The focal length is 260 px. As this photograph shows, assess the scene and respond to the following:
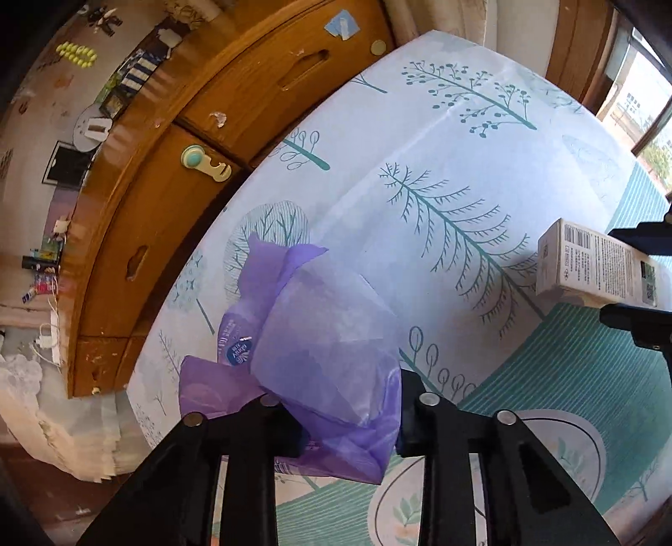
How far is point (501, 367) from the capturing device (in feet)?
0.428

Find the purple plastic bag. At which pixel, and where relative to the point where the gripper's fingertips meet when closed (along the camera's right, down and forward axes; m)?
(319, 335), offset (-0.008, -0.020, -0.051)

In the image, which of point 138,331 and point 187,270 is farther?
point 138,331

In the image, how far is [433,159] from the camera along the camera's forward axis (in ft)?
0.513

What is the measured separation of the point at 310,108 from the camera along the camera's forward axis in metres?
0.326

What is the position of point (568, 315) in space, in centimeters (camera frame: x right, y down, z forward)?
(13.9, 1.7, 11.7)

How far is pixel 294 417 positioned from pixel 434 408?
0.152ft

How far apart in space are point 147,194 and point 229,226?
19.7 centimetres

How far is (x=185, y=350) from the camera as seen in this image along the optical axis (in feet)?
0.724

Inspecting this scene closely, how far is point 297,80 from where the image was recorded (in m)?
0.271

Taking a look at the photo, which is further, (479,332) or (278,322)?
(479,332)

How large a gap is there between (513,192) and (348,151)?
12.3 cm

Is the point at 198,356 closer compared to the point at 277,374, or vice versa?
the point at 277,374

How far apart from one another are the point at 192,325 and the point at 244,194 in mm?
135

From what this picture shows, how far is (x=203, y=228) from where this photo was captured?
38.8 cm

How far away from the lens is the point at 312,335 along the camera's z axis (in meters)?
0.079

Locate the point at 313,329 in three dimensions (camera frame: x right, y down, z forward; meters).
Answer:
(-0.011, 0.013, 0.080)

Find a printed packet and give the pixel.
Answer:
(240, 340)

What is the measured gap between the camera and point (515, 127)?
0.445ft
